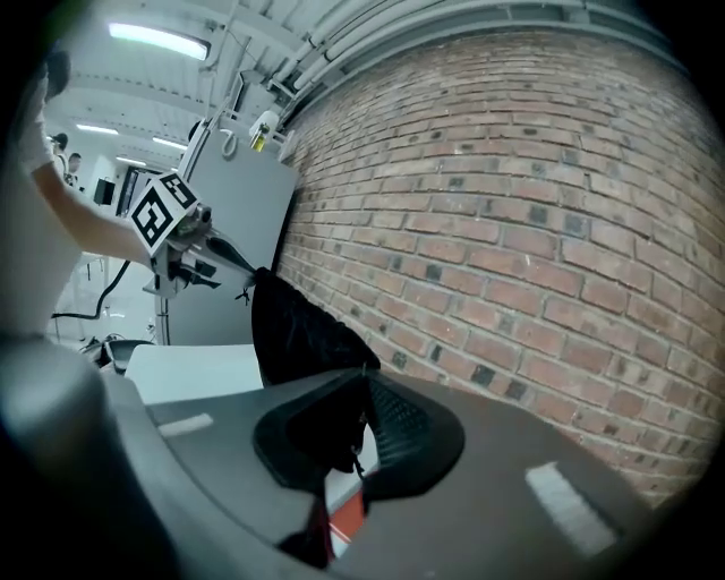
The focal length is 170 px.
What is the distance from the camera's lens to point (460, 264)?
13.67 inches

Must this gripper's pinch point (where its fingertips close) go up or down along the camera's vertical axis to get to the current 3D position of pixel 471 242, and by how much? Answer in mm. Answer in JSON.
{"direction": "up", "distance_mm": 148}

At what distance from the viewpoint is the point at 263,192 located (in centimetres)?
67.8

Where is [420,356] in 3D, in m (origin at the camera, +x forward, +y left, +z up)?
(0.382, -0.131, -0.167)

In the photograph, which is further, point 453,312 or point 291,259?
point 291,259

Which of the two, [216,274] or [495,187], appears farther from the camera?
[495,187]

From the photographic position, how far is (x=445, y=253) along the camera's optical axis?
0.37 meters

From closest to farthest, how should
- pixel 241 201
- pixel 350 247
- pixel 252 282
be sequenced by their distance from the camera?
pixel 252 282 < pixel 350 247 < pixel 241 201

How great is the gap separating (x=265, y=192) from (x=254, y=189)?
56 millimetres

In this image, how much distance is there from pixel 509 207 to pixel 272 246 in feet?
3.12

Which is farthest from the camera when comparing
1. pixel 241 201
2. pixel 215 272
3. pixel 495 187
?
pixel 241 201

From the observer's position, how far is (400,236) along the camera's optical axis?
44.9cm

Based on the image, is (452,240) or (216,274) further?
(452,240)

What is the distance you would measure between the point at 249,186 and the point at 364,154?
526 mm

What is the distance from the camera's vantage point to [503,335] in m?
0.28

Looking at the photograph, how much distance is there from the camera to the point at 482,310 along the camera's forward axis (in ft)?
1.02

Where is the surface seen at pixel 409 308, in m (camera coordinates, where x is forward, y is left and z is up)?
(0.414, -0.108, -0.055)

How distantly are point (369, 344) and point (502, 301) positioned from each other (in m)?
0.35

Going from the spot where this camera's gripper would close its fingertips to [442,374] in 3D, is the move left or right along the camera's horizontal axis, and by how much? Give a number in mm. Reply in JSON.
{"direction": "right", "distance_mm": 180}

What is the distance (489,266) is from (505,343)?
15.9 cm

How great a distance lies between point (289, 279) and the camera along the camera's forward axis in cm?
83.1

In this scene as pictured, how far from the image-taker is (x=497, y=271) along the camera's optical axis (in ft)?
0.97

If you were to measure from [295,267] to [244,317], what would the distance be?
0.40 metres

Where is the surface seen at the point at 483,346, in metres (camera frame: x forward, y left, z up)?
(0.300, -0.240, -0.122)

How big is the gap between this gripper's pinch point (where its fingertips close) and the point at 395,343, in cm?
34.6

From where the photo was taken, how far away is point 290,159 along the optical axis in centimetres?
111.3

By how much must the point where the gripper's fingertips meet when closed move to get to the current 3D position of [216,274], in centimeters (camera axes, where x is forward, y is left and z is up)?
(7.3, 18.5, 6.8)
